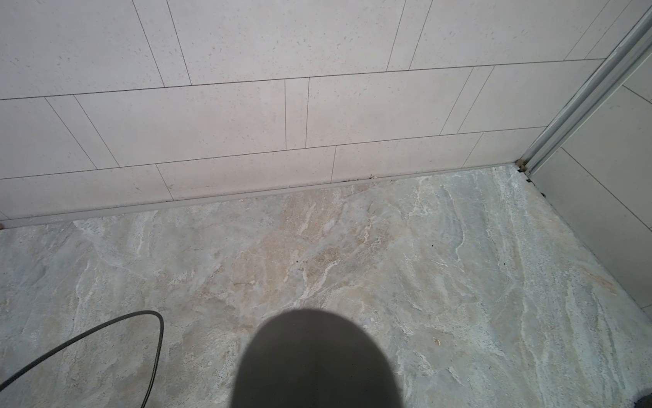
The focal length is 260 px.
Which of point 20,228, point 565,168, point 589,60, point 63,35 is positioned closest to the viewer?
point 63,35

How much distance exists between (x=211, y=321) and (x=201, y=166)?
10.28 inches

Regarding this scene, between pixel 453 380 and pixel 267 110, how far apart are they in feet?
1.508

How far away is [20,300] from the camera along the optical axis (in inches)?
13.29

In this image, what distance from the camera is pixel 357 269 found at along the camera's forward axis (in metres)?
0.439

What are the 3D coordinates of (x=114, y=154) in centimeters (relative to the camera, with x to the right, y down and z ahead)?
(-35.8, -7.9, 40.9)

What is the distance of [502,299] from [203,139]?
550mm

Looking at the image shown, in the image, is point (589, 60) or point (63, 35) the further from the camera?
point (589, 60)

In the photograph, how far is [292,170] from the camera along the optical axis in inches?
20.87

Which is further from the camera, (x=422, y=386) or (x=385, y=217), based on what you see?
(x=385, y=217)

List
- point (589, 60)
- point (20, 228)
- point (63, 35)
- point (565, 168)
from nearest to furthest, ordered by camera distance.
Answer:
point (63, 35), point (20, 228), point (589, 60), point (565, 168)

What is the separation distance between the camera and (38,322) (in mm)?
324

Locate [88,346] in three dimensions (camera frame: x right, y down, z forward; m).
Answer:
(-0.335, 0.186, 0.315)

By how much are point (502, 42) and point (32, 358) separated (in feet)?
2.643

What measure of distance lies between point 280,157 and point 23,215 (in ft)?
1.664

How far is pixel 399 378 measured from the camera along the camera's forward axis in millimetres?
347

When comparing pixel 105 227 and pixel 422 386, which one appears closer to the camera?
pixel 422 386

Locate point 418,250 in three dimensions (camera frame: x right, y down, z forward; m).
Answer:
(0.160, 0.080, 0.476)

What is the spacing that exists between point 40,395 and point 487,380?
592 mm

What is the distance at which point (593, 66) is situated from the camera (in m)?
0.526

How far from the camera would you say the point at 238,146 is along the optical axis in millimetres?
462

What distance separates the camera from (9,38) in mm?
280

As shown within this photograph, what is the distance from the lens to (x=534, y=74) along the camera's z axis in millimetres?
509
